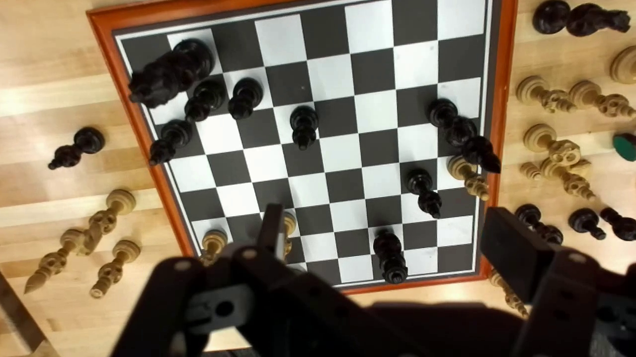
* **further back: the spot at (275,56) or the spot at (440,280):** The spot at (440,280).
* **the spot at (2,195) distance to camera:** 16 inches.
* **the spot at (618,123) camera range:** 15 inches.
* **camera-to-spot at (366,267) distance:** 18 inches.
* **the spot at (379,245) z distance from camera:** 16 inches.
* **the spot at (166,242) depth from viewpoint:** 18 inches.
